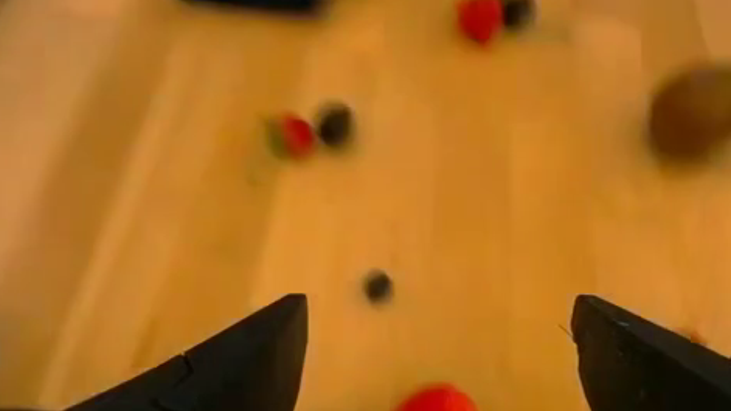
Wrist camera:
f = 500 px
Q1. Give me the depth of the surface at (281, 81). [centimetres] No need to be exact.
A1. 34 cm

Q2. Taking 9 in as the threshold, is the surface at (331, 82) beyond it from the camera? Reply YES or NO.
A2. YES

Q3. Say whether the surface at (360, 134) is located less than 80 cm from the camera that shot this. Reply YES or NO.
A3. YES

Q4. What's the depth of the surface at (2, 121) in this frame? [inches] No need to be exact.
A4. 13 in

